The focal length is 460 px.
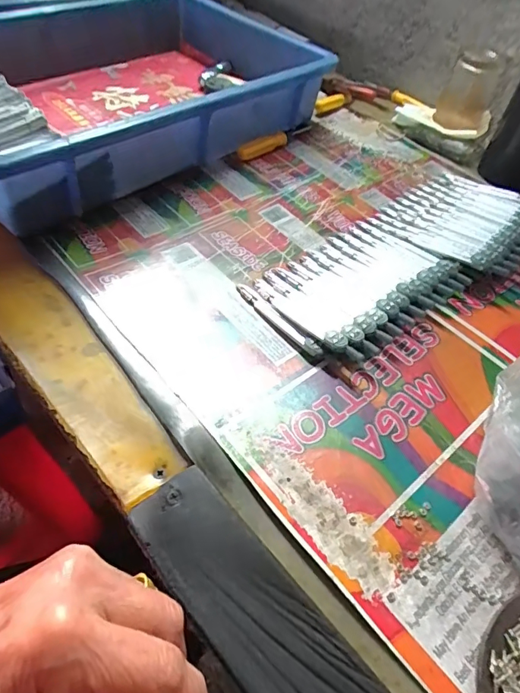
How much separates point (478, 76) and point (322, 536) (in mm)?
549

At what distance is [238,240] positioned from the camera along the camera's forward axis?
0.429m

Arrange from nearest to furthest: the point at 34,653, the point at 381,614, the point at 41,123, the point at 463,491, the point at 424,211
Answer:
the point at 34,653, the point at 381,614, the point at 463,491, the point at 41,123, the point at 424,211

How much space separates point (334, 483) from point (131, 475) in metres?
0.125

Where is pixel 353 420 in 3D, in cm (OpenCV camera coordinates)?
(6.5, 5.2, 32.1)

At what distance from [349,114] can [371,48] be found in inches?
4.06

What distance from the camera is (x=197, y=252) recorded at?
409mm

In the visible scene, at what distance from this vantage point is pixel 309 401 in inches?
12.81

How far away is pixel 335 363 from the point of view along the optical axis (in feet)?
1.133

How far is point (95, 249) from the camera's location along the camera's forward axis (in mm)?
396

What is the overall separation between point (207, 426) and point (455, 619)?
17.6cm

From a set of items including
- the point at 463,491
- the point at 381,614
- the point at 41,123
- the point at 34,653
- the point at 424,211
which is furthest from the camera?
the point at 424,211

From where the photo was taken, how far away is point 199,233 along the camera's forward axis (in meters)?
0.427

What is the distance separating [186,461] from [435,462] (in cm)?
16.3

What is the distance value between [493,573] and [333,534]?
0.095 meters

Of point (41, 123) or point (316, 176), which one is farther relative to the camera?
point (316, 176)

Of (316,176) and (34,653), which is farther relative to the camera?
(316,176)

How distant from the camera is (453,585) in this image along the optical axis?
0.259 m

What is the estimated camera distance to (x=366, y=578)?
0.833ft

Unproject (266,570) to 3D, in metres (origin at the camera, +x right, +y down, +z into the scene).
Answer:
(0.003, 0.117, 0.242)

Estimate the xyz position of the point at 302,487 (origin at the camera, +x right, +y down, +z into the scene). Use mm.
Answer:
(26, 86, 284)

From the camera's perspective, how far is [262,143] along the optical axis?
1.678 ft

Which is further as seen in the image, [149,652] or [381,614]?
[381,614]
